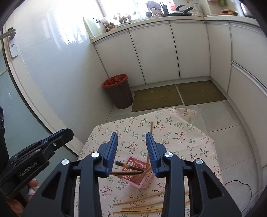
depth to the floral-cloth table at (183, 138) ... 367 millimetres
the spot at pixel (100, 143) z distance from camera ... 482 millimetres
proximity winner the spot at pixel (80, 152) vs the spot at pixel (101, 162) ... the spot at pixel (101, 162)
the spot at pixel (103, 64) range from camera ... 1046 millimetres
